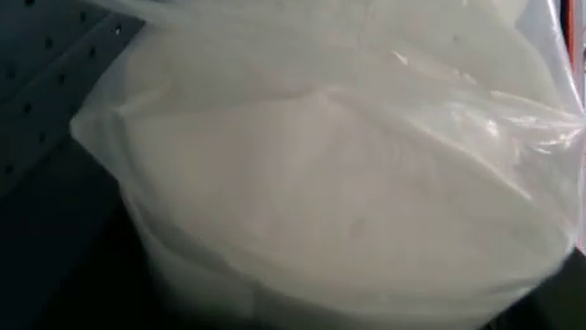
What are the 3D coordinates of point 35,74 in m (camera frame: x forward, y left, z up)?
(0.208, 0.131, 0.046)

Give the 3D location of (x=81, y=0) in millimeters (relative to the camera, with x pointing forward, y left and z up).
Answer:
(217, 113, 87)

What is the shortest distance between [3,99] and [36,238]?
0.072 metres

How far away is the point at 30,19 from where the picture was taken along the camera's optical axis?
19.3cm

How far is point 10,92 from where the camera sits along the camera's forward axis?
19.9cm

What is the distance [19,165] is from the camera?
0.224m

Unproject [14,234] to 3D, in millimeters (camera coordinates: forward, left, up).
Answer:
(214, 143, -36)

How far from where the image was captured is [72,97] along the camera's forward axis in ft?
0.792

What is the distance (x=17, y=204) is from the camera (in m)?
0.222

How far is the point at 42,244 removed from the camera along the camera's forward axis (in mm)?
214

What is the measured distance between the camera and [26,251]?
0.690ft

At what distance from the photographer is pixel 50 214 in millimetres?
222

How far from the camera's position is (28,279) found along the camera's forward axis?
20.4 cm
